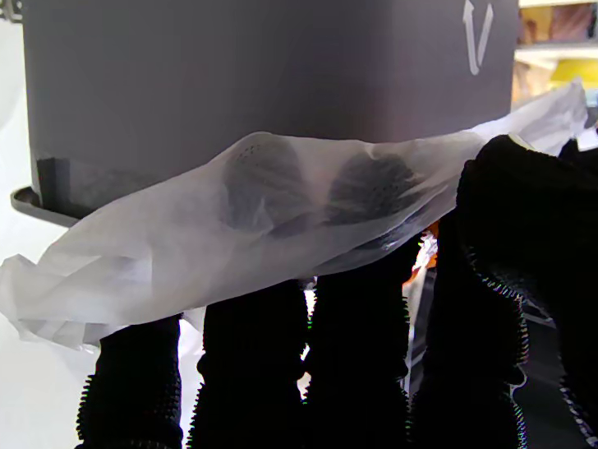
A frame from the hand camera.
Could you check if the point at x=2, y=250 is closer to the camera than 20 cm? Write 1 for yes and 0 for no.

0

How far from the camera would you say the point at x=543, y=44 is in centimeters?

152.5 cm

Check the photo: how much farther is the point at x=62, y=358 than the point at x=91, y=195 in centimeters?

31.5 cm

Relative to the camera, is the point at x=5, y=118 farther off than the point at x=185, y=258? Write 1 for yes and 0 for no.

1

